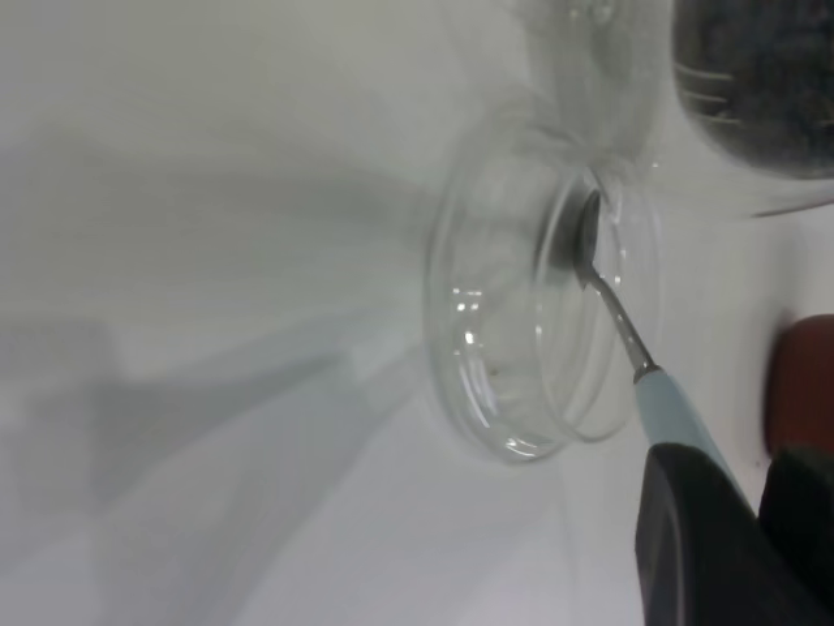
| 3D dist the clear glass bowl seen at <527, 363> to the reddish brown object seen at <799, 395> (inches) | 10.1 |
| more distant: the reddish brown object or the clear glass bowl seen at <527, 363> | reddish brown object |
